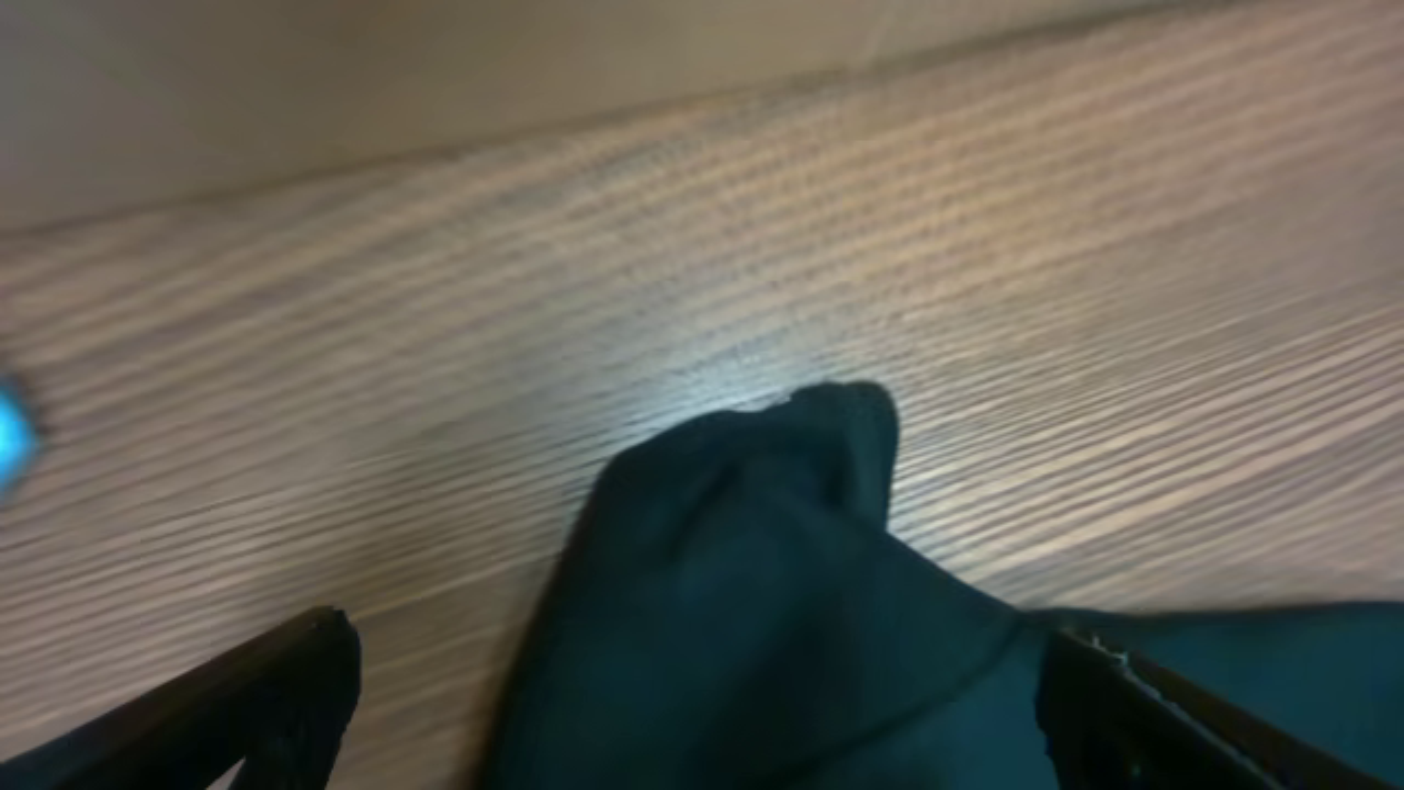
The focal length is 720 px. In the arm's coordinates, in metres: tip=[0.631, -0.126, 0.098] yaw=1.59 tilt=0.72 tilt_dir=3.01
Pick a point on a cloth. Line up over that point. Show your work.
Cloth: pixel (757, 650)
Going straight down, the gripper lands at: (653, 617)
Error right in the image ≈ 0.028 m
Error up in the image ≈ -0.009 m
Image right, in the arm's axes = (cos(yaw), sin(yaw)) = (cos(1.59), sin(1.59)) = (-0.019, 1.000)
Image up, in the arm's axes = (-sin(yaw), cos(yaw)) = (-1.000, -0.019)
Move = error right × image right + error up × image up = 0.028 × (-0.019, 1.000) + (-0.009) × (-1.000, -0.019) = (0.008, 0.028) m
Goal = tip + move = (0.631, -0.126) + (0.008, 0.028) = (0.639, -0.098) m
Distance to move = √(0.008² + 0.028²) = 0.029 m
Lined up before the move (within 0.02 m)? 0.029 ≥ 0.02, so no
